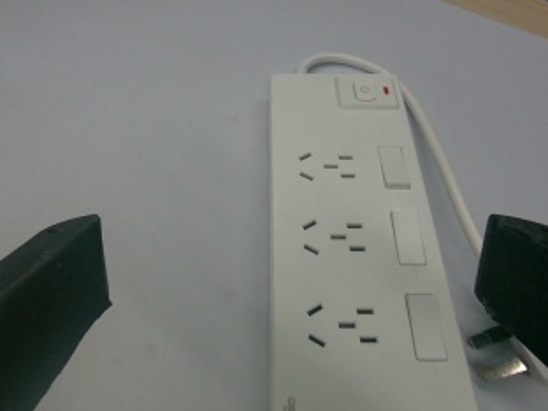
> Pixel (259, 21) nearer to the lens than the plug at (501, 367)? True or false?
false
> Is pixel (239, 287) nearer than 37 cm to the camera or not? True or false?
true
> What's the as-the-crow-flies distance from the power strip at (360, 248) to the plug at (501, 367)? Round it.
8 cm
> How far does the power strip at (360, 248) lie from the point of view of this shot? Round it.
19 cm
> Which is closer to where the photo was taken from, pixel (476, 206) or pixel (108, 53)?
pixel (476, 206)
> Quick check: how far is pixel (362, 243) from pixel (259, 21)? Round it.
22 cm
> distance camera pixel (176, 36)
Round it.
31 cm
